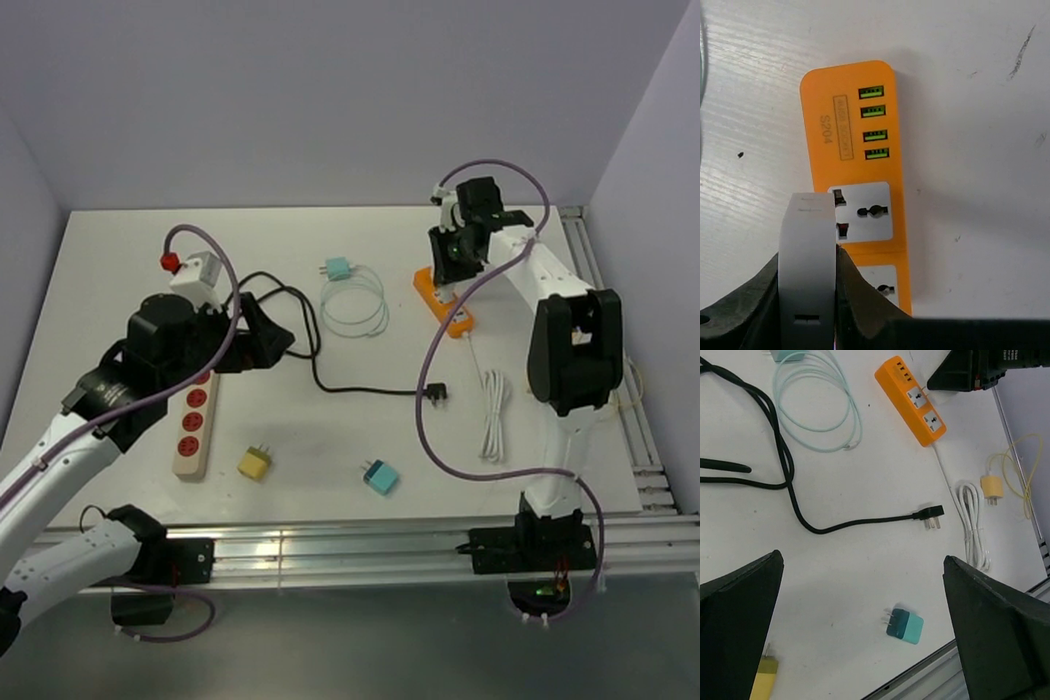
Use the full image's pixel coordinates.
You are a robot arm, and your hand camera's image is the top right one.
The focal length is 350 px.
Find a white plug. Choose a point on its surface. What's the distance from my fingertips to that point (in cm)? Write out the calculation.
Where the fingertips would meet: at (812, 254), depth ≈ 14.9 cm
White plug: at (805, 226), depth ≈ 10.8 cm
Ahead = object depth - fingertip depth = 10.8 - 14.9 = -4.1 cm
Right of the fingertips ≈ -0.1 cm
Down from the fingertips ≈ -1.4 cm
Distance = √(ahead² + right² + down²) = √((-4.1)² + (-0.1)² + (-1.4)²) = 4.3 cm
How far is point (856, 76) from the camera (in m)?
0.171
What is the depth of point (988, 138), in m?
0.200
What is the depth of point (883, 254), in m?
0.198
